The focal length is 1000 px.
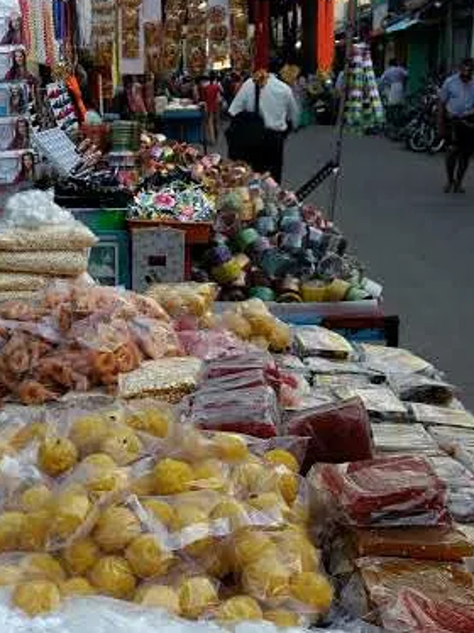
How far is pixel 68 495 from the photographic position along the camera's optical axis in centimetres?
201

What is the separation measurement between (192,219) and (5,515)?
3.81 metres

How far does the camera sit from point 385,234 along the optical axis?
13.0 metres

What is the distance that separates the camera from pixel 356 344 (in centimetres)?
436

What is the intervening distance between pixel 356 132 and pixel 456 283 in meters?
24.3

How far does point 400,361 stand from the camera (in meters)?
4.08

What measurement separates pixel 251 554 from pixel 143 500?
0.90ft

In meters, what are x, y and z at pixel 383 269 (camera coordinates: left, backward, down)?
(-1.49, -10.65, -0.46)

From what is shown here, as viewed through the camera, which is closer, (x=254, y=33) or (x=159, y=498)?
(x=159, y=498)

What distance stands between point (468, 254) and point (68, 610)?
1026cm

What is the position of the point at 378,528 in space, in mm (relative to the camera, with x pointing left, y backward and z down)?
(-285, -2021, 429)

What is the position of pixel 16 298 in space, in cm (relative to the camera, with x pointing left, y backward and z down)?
(86, -385, -7)

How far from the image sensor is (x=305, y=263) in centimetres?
577

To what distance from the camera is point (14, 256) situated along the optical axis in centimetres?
407

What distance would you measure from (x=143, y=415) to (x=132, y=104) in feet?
50.5

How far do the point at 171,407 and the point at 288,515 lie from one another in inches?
27.1

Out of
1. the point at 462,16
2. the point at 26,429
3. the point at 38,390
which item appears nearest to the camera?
the point at 26,429

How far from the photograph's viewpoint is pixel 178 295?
164 inches

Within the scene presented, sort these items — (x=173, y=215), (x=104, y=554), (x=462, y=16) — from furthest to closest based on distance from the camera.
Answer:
1. (x=462, y=16)
2. (x=173, y=215)
3. (x=104, y=554)

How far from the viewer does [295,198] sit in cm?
753

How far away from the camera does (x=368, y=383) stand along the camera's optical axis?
3507mm

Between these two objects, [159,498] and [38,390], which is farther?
[38,390]
